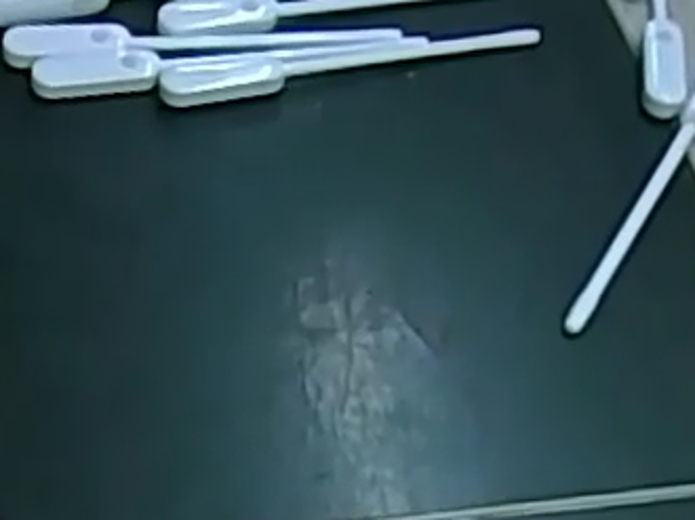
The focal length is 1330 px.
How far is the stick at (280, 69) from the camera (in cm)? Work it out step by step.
Endpoints: (157, 81), (537, 45)
Physical size ≈ 13.5 cm
Apparent size = √((537 − 157)² + (81 − 45)²) = 382 px
Depth = focal length × physical size ÷ apparent size = 1330 × 13.5 ÷ 382 = 47.0 cm
